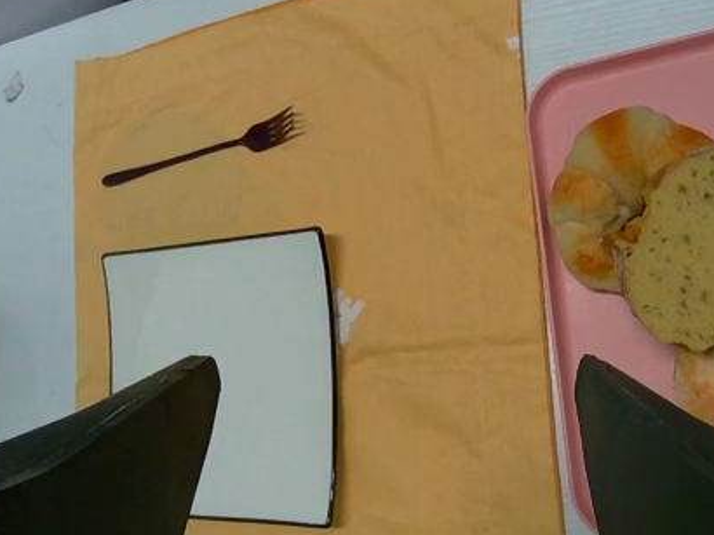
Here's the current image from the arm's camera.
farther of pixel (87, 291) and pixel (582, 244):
pixel (87, 291)
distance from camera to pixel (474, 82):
48.8 cm
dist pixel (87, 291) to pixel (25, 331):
8.9 cm
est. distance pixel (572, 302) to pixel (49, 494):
39.2 cm
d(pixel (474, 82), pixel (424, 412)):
23.6 cm
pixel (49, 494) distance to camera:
8.5 cm
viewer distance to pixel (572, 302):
43.4 cm
